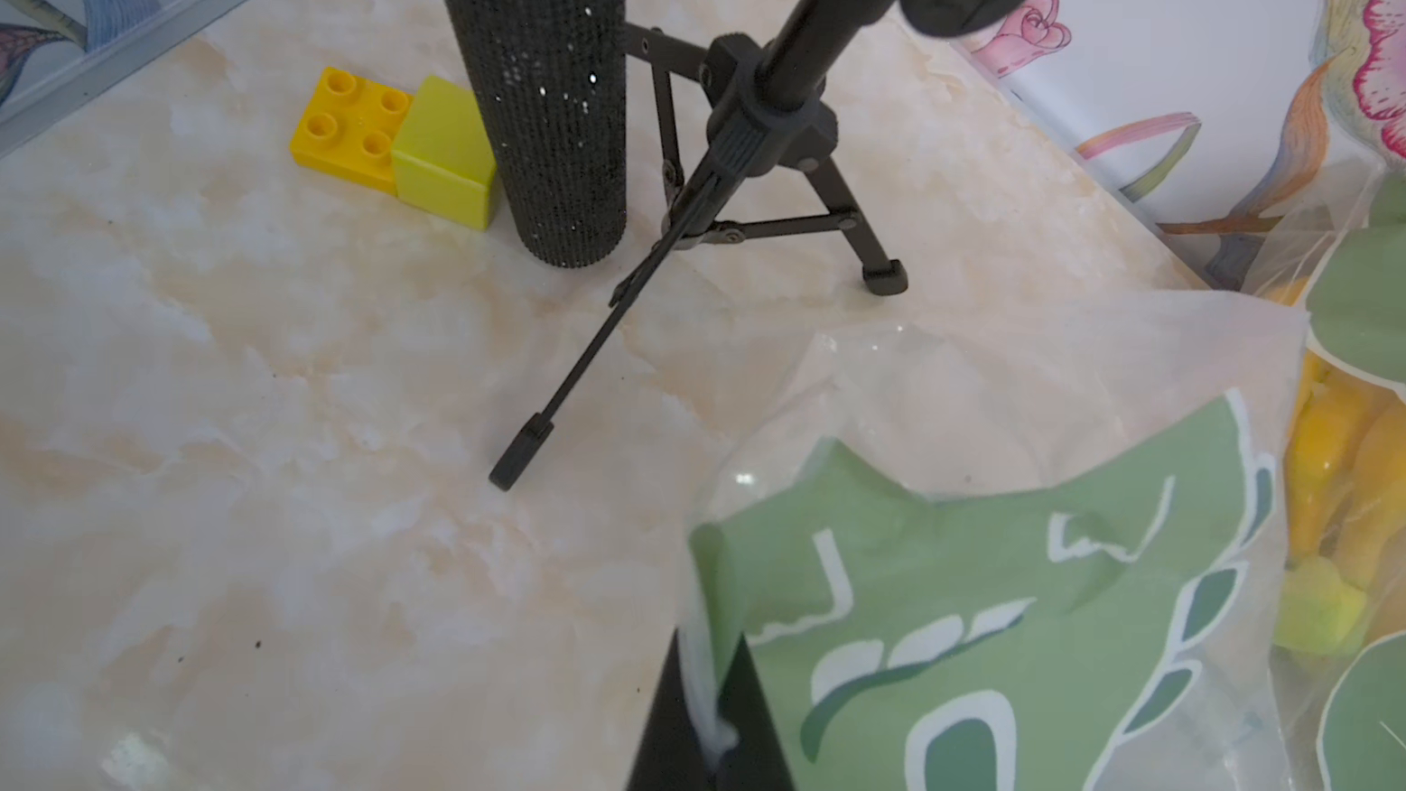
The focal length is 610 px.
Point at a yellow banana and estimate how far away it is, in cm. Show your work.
Position in the image: (1346, 402)
Edge pixels: (1289, 524), (1358, 379)
Size in the image = √((1358 − 1289)² + (524 − 379)²) = 161 px
True size ≈ 6.5 cm
Distance = focal length × true size ÷ size in the image = 610 × 6.5 ÷ 161 = 24.6 cm
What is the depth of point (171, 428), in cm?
16.4
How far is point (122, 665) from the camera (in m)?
0.15
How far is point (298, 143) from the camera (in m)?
0.19
